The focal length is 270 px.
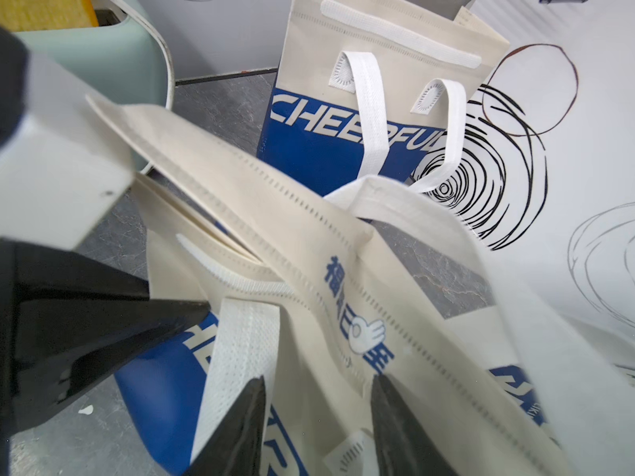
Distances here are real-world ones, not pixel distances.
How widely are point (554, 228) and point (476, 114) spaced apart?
0.220m

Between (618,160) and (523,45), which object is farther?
(523,45)

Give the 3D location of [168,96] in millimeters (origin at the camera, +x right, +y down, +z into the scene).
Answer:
(-162, -143, 289)

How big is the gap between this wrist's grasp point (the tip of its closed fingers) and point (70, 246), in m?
0.083

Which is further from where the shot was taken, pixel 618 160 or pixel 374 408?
pixel 618 160

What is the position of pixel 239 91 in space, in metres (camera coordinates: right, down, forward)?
(-0.144, -0.253, 0.492)

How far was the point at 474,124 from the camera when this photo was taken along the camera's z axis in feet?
1.535

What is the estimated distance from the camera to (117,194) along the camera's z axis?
6.2cm

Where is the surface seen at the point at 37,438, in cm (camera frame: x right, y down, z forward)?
(-23.8, 16.0, 22.8)

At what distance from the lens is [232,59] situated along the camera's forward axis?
1.793 ft

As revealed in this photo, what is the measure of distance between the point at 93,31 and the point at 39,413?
0.887 feet

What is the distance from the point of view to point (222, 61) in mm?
538

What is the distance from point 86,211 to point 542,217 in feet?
1.886

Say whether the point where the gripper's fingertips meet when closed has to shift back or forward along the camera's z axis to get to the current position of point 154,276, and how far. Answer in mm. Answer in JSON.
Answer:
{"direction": "forward", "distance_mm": 36}

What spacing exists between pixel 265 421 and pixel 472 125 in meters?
0.536

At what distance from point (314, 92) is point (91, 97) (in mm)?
203

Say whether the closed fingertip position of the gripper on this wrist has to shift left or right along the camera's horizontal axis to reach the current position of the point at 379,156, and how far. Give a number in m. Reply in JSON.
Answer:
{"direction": "right", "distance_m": 0.051}

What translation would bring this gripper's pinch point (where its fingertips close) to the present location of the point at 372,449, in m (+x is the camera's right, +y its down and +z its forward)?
(0.020, 0.024, 0.006)

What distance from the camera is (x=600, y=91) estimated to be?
13.55 inches

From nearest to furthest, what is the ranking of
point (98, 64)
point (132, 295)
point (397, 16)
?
point (132, 295) < point (397, 16) < point (98, 64)

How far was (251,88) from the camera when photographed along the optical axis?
1.658 feet

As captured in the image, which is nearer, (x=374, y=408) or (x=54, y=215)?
(x=54, y=215)

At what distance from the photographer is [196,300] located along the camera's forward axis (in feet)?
0.483

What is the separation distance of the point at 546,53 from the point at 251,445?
53.6 cm

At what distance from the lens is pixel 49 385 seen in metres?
0.099

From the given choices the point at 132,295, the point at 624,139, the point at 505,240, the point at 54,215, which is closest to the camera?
the point at 54,215

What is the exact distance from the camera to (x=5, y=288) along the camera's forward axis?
86 mm
